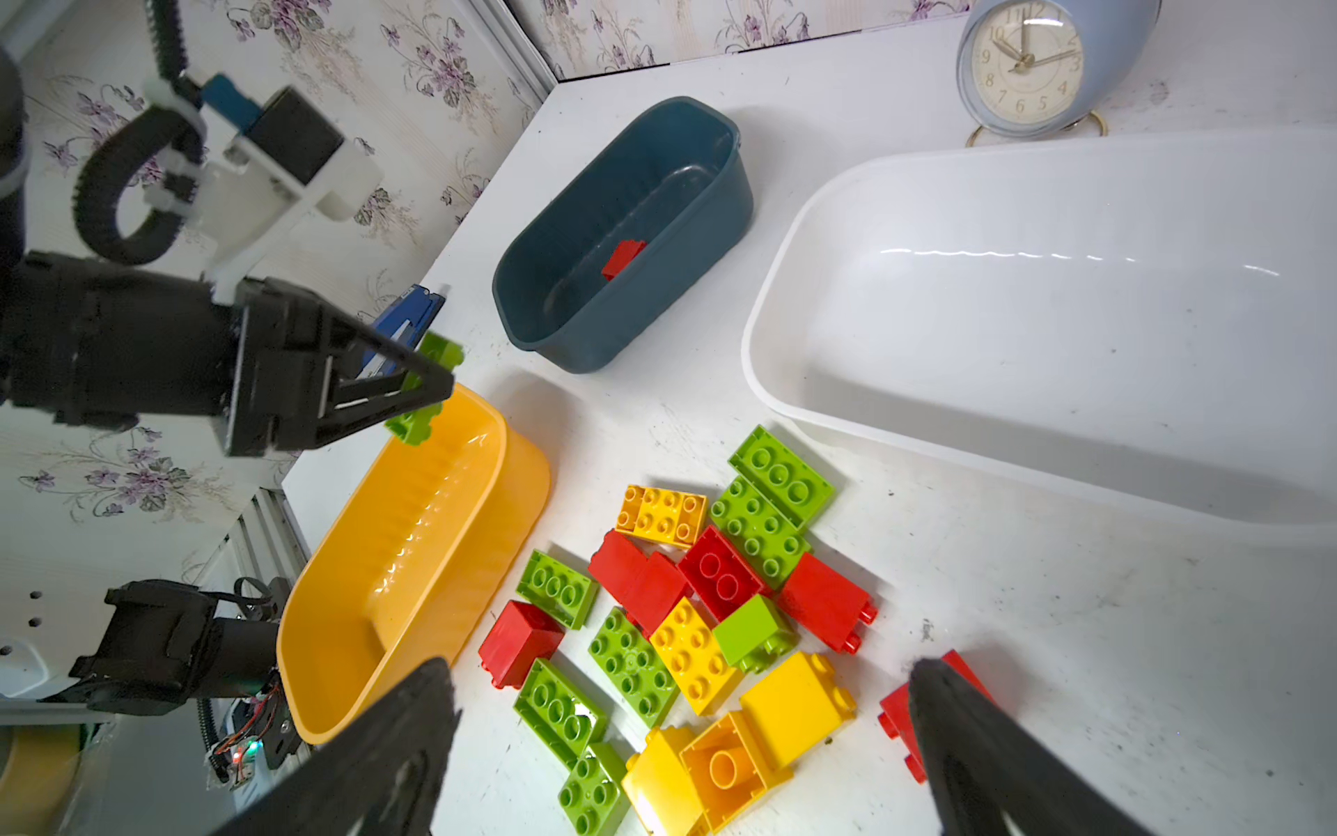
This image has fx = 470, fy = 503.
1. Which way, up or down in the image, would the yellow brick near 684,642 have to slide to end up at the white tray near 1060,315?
up
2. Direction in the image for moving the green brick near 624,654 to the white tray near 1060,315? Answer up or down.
up
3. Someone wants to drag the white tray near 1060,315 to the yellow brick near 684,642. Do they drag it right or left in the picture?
left
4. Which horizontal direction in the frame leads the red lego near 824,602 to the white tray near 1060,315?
right
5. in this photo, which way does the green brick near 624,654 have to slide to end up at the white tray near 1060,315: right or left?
right
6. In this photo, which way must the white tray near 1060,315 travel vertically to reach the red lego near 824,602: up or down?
down
